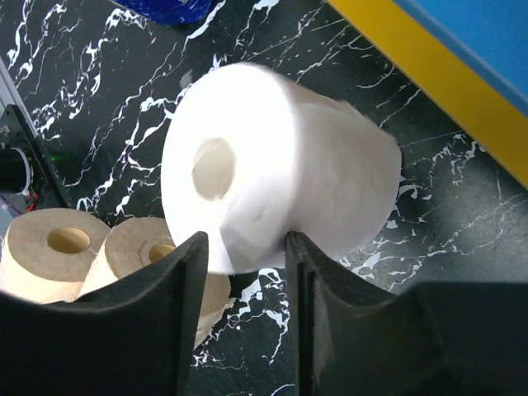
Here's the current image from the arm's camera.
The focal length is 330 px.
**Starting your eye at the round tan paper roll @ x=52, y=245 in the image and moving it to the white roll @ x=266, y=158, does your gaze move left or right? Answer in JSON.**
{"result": "right"}

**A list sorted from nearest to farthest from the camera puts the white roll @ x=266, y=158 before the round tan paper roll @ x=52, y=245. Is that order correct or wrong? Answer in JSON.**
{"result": "correct"}

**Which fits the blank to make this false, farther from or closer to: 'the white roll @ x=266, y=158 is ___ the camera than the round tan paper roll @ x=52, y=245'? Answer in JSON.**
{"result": "farther from"}

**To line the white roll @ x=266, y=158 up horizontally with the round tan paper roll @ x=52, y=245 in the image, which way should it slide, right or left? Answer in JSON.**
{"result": "left"}

